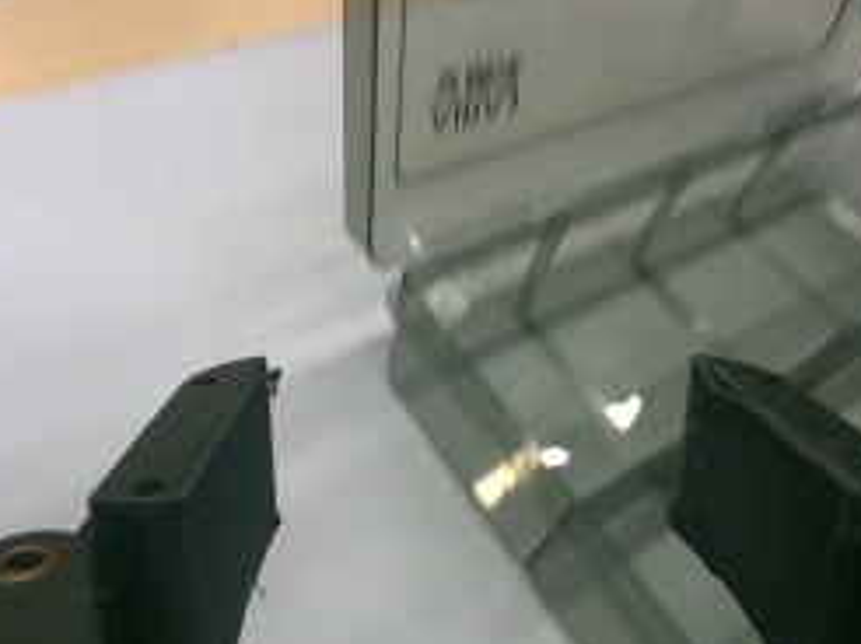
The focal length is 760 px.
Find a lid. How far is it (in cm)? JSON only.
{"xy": [558, 57], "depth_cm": 18.0}
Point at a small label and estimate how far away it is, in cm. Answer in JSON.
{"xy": [474, 103], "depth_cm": 17.2}
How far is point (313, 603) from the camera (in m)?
0.166
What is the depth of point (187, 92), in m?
0.256
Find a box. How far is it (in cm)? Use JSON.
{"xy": [645, 197], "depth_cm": 21.3}
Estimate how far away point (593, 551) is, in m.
0.141
